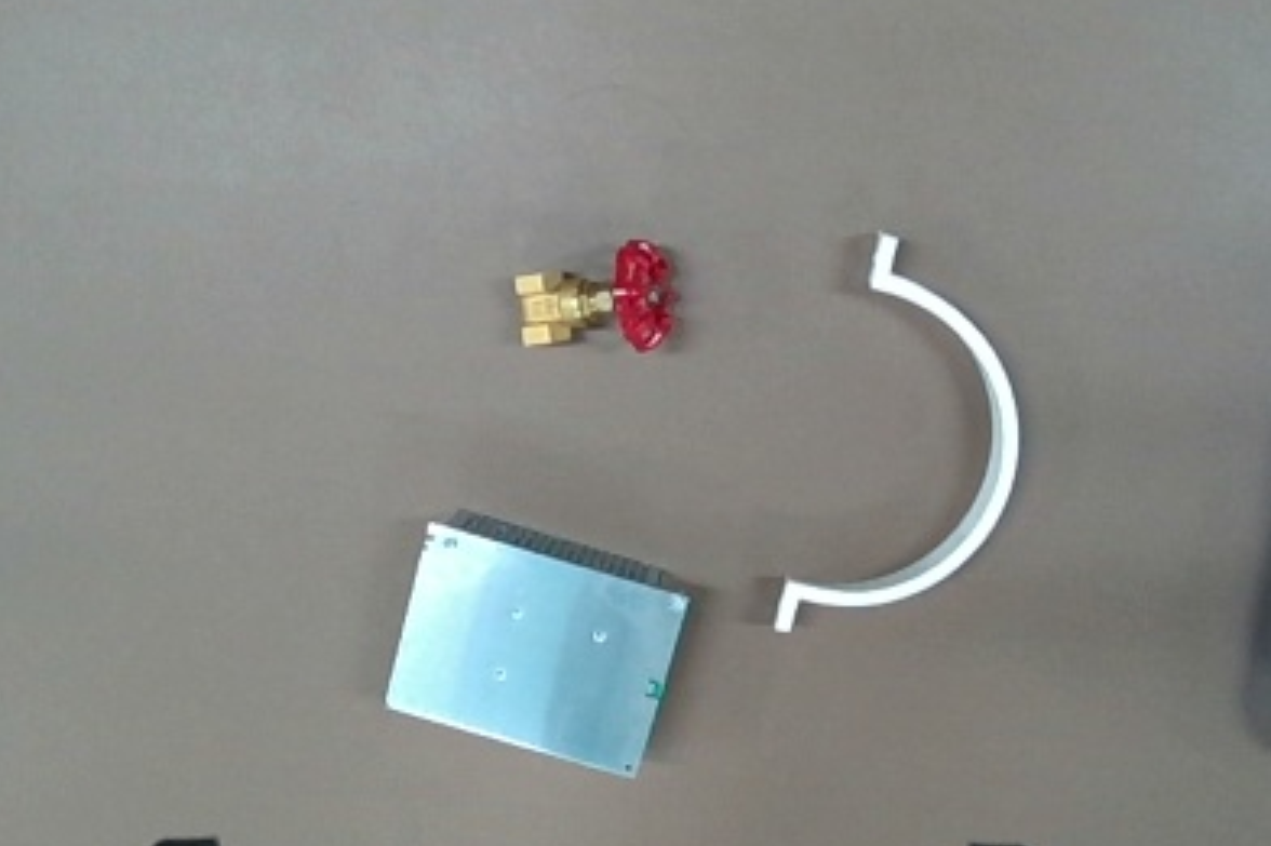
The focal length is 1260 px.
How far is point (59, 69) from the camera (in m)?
0.61
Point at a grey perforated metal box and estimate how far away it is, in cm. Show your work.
Location: (543, 636)
Edges: (411, 604), (666, 678)
Span in the image = √((666 - 411)² + (678 - 604)²) = 266 px
Actual span ≈ 12.9 cm
Distance from the camera = focal length × actual span / span in the image = 1260 × 12.9 / 266 = 61.1 cm
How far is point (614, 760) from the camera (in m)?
0.62
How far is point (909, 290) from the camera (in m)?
0.58
